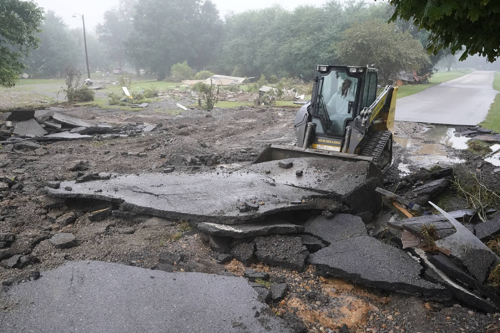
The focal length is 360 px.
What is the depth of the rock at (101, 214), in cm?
584.4
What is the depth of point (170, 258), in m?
4.793
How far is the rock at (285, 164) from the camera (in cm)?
745.3
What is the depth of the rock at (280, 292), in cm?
427.0
